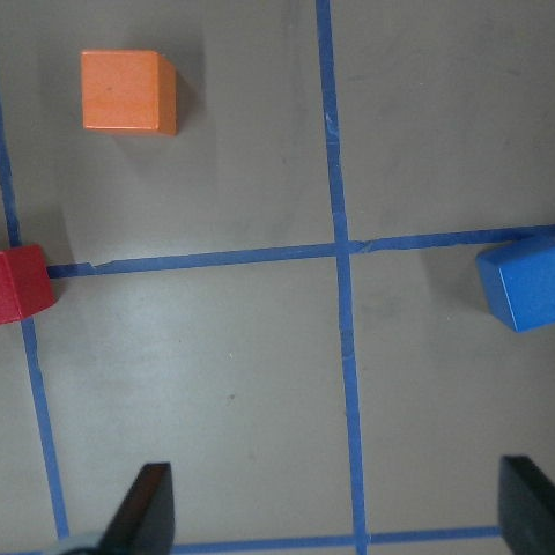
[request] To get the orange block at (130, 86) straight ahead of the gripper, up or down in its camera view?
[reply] up
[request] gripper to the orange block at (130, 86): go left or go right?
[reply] left
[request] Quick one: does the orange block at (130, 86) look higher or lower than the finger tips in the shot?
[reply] higher
